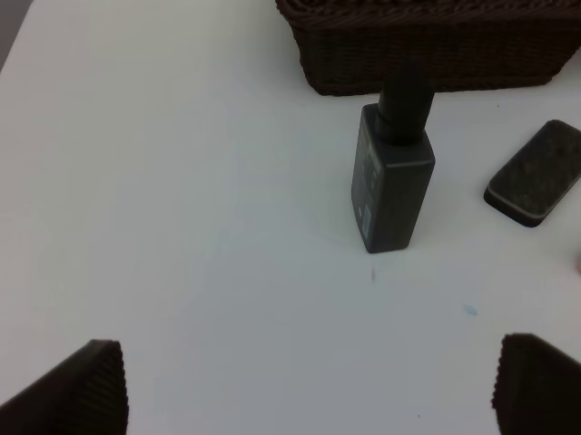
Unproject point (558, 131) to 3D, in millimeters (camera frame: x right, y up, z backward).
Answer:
(222, 76, -470)

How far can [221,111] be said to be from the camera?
50.3 cm

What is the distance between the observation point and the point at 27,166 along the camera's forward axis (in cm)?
45.9

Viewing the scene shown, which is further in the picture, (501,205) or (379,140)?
(501,205)

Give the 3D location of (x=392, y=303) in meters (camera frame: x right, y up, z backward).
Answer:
(0.069, -0.058, -0.392)

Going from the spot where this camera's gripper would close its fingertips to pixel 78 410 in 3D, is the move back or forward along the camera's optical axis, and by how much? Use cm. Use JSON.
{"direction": "back", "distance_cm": 2.2}

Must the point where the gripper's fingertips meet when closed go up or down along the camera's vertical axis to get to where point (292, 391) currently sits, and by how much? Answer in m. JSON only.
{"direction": "down", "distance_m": 0.079}

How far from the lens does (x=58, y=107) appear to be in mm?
501

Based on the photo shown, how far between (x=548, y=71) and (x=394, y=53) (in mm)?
152

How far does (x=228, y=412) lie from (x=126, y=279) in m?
0.12

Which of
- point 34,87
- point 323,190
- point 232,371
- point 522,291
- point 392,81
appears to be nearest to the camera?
point 392,81

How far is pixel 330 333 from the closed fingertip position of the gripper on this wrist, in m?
0.26

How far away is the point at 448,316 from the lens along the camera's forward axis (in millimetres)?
387

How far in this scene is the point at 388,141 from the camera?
0.34 metres

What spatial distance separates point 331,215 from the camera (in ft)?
1.43

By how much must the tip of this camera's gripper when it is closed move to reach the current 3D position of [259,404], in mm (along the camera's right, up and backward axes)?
(-27, -85, -225)

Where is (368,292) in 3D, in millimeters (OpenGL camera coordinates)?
(52, -51, -396)

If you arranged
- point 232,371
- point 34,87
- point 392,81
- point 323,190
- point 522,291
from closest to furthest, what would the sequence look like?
point 392,81, point 232,371, point 522,291, point 323,190, point 34,87

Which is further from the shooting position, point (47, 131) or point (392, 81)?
point (47, 131)

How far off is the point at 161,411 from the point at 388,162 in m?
0.21

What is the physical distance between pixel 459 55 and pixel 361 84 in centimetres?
8.7

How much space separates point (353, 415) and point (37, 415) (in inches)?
11.13

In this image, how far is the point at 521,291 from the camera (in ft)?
1.31

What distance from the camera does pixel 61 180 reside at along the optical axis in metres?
0.45

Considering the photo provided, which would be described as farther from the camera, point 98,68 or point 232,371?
point 98,68

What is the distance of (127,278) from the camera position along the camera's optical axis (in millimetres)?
399

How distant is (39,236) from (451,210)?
0.32 metres
